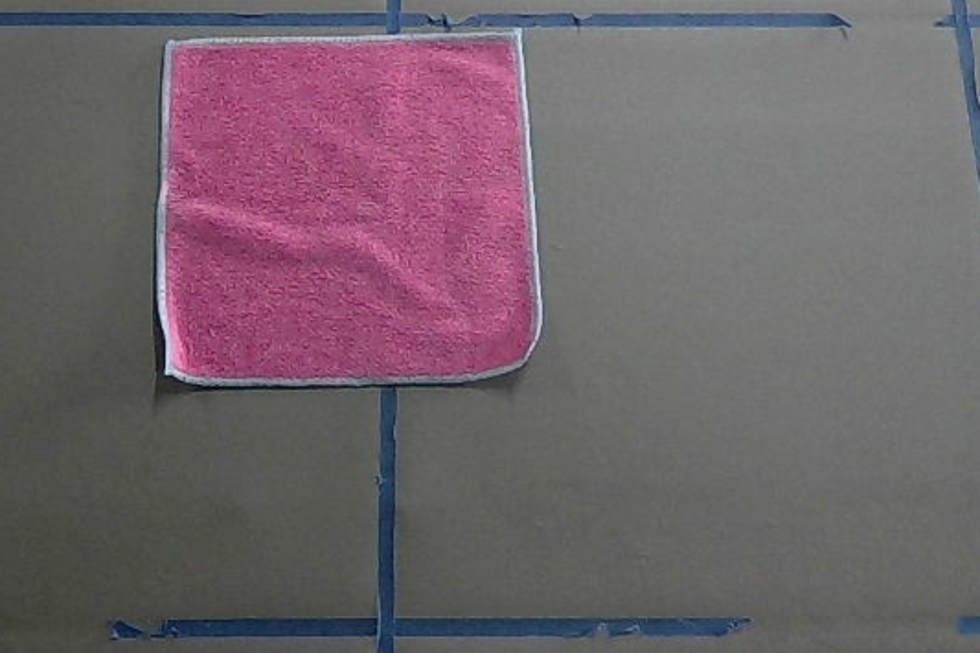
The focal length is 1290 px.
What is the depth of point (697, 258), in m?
0.838
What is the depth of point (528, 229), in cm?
84.2
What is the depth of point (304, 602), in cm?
75.9
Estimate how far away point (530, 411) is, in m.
0.801
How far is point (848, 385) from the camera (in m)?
0.812
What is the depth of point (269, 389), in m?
0.802
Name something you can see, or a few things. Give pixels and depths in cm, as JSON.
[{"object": "pink towel grey hem", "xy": [335, 210], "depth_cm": 84.6}]
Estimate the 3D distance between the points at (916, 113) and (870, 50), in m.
0.054
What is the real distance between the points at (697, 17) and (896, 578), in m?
0.386
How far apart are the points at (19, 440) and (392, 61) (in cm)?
34.4
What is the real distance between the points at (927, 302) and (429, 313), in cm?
32.1
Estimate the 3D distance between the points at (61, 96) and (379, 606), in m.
0.398
